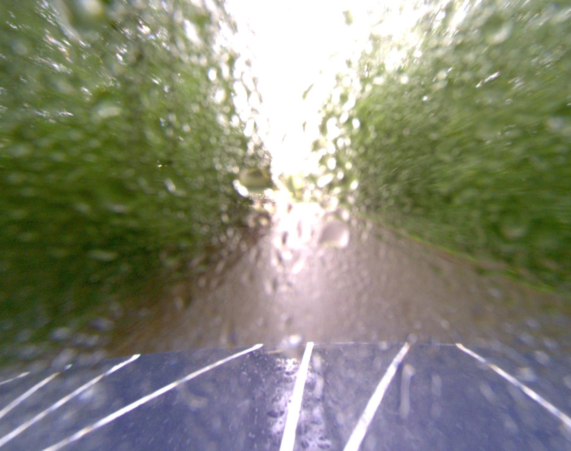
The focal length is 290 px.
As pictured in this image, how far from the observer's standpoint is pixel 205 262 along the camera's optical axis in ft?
25.2

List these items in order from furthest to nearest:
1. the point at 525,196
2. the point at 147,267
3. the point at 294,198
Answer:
the point at 294,198, the point at 525,196, the point at 147,267

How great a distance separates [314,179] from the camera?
68.6 metres

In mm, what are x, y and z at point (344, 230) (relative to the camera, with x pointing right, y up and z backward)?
(2456, -217, -11870)

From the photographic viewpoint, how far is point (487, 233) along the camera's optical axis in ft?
24.0

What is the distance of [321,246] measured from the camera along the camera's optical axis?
902 centimetres

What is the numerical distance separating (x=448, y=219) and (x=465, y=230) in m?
1.90

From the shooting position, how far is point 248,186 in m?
14.5

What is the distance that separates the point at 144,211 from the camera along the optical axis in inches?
155

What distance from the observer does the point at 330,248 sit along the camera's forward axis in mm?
8280

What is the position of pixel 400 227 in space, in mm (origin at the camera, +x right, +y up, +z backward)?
(5030, -104, -12347)

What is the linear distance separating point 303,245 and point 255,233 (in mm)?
4182

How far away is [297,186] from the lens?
203ft

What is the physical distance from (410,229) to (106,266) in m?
9.41

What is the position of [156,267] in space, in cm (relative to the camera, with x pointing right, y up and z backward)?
(-244, -79, -591)

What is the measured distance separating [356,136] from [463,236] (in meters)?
8.60

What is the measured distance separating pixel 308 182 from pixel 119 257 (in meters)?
62.4

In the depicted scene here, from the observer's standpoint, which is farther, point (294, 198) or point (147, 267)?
point (294, 198)

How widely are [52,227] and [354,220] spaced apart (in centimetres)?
1339

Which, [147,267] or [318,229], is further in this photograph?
[318,229]

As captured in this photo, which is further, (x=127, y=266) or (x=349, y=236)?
(x=349, y=236)

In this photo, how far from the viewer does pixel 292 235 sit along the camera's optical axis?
37.8 ft

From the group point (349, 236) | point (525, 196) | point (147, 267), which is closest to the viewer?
point (147, 267)
